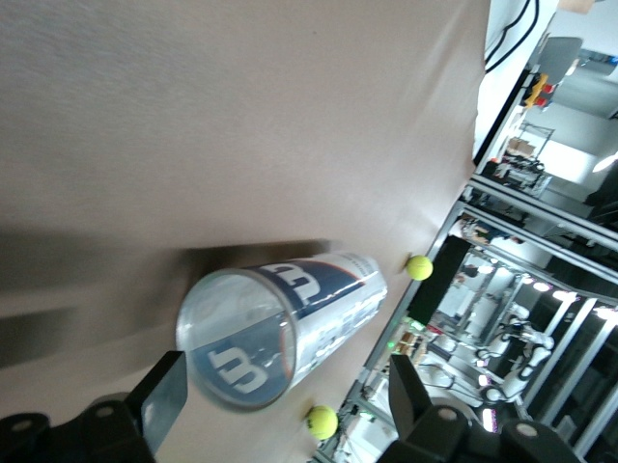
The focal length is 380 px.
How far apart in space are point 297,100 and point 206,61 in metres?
0.073

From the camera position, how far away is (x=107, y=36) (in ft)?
0.347

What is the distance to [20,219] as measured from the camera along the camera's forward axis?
110 mm

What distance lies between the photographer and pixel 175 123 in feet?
0.462

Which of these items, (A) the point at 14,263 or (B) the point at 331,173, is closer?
(A) the point at 14,263

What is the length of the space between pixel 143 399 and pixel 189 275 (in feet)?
0.283

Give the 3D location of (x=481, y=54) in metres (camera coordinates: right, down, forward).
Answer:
(0.257, -0.275, 0.563)

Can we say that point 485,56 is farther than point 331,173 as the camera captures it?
Yes

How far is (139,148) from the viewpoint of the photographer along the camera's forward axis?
13.3cm

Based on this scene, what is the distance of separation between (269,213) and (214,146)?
7.9cm

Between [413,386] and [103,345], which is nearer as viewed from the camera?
[413,386]

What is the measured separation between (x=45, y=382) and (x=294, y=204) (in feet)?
0.552

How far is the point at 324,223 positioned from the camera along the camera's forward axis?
334 millimetres

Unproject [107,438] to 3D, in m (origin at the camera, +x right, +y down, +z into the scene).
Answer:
(-0.051, 0.051, 0.093)

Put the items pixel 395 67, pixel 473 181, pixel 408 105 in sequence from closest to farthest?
1. pixel 395 67
2. pixel 408 105
3. pixel 473 181

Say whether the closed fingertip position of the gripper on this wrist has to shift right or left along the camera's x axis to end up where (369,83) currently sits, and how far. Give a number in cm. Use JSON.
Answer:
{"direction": "right", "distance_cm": 5.2}

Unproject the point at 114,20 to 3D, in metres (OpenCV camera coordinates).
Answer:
(-0.056, -0.061, 0.105)

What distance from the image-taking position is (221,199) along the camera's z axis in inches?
7.40

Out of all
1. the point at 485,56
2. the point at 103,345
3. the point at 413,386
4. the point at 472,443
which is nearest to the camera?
the point at 472,443

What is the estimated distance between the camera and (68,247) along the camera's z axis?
12.7 cm

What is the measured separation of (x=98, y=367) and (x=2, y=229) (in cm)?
8.8

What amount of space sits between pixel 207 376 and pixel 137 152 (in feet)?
0.426

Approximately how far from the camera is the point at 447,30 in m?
0.370

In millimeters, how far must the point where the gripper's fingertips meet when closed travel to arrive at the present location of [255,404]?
45

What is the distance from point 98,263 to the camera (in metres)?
0.142

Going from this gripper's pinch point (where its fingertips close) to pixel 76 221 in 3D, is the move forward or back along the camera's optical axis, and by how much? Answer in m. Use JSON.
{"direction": "back", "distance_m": 0.039}

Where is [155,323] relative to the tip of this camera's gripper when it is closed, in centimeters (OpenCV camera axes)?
(-6.9, -1.7, 2.6)
